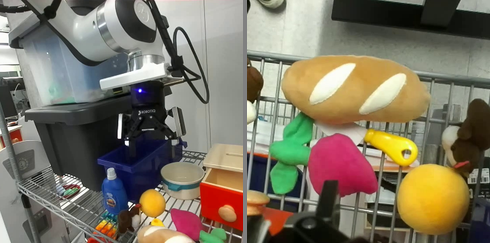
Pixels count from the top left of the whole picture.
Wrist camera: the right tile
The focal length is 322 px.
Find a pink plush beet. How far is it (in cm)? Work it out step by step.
Pixel: (341, 164)
Endpoints: (337, 133), (345, 195)
Size in pixels = √((345 - 337)² + (195 - 133)²) = 63 px
Real size ≈ 6.1 cm
Distance = focal length × real size / size in pixels = 322 × 6.1 / 63 = 31.2 cm
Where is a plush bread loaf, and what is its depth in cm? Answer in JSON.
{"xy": [355, 90], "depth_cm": 28.1}
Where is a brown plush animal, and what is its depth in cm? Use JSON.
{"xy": [478, 131], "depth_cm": 29.1}
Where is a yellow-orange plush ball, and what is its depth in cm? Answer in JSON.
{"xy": [433, 199], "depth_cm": 28.1}
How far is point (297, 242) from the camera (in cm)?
11.4
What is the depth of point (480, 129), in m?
0.291
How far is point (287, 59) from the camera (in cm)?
33.6
